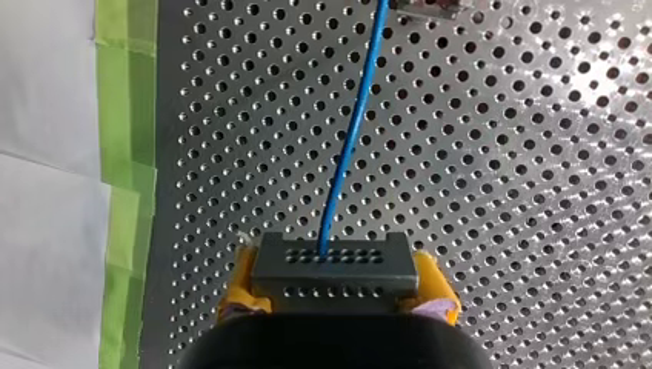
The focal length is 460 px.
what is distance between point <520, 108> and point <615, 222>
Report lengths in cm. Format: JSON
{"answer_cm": 11.9}

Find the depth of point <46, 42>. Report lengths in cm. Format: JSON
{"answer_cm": 37.5}

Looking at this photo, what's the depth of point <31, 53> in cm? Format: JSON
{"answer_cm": 38.0}

